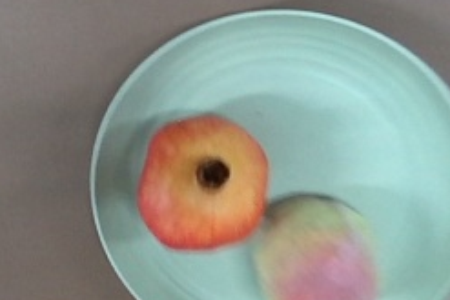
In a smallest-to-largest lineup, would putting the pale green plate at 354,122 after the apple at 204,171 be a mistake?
no
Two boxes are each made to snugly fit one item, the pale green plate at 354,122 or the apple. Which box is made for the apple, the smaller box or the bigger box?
the smaller box
